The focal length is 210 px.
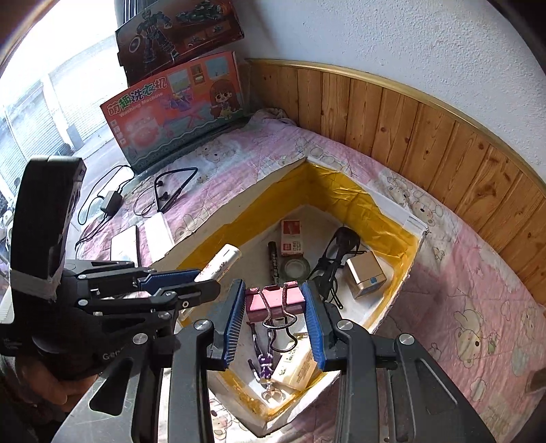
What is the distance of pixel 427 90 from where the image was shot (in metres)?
0.28

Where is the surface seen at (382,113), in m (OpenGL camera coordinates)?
(0.264, 0.286, -0.400)

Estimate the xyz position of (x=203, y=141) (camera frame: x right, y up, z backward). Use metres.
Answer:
(-0.217, 0.278, -0.579)

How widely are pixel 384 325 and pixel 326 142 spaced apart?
0.47 metres

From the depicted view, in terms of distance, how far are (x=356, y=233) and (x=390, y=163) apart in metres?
0.28

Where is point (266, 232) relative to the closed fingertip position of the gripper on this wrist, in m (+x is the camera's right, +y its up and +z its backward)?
(-0.015, 0.034, -0.234)

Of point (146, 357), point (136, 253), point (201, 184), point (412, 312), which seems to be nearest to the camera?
point (146, 357)

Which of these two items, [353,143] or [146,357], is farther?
[353,143]

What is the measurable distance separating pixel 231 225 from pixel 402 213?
240 millimetres

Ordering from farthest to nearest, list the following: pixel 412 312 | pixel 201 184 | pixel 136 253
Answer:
pixel 201 184, pixel 136 253, pixel 412 312

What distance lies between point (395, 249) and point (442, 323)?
165 millimetres

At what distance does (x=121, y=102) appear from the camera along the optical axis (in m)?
0.38

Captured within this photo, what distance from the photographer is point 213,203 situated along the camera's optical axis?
422 mm

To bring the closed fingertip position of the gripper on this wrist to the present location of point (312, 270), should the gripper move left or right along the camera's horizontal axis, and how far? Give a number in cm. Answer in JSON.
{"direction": "right", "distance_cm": 5.9}

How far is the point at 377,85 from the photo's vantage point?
1.174ft

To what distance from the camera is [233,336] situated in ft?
0.26

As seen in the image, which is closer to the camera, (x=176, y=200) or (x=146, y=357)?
(x=146, y=357)

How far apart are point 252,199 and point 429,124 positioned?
1.371 feet

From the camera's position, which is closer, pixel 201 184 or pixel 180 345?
pixel 180 345

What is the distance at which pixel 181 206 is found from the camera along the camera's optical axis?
42.5 centimetres

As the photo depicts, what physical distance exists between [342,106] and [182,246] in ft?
1.72

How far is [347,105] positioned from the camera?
0.46 metres

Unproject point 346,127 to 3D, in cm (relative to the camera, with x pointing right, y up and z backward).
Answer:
(20.6, 29.4, -51.7)

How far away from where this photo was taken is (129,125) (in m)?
0.45

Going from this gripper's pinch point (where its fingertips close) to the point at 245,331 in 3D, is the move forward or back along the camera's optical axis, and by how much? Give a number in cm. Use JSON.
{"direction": "forward", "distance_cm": 14.9}

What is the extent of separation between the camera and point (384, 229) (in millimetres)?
290

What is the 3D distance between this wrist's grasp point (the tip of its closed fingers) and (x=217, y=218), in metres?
0.16
